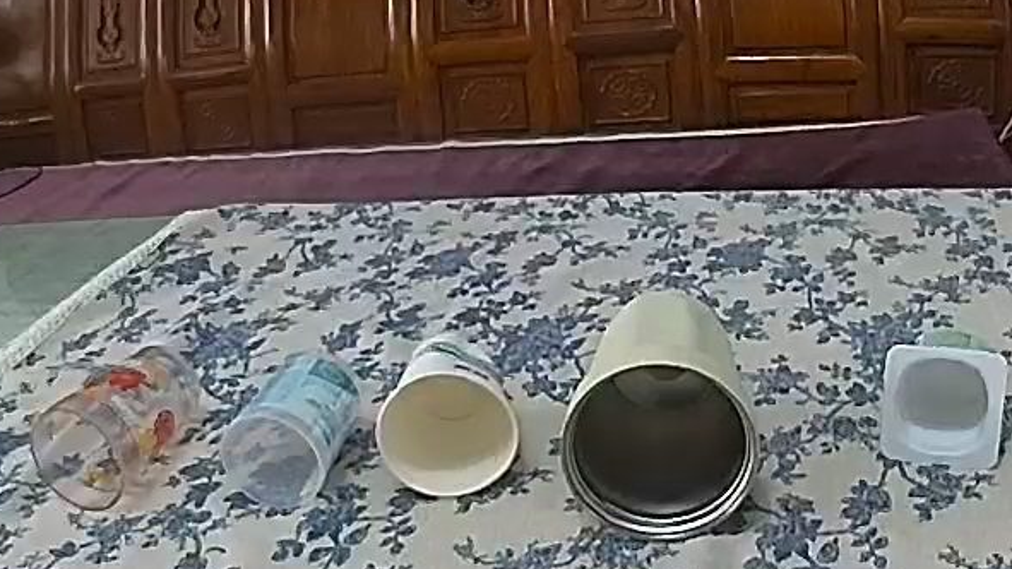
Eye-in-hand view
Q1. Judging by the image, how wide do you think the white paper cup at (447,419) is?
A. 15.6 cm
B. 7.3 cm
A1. B. 7.3 cm

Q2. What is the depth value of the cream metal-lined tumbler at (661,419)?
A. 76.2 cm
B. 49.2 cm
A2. B. 49.2 cm

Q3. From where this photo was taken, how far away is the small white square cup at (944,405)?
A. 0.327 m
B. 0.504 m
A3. B. 0.504 m

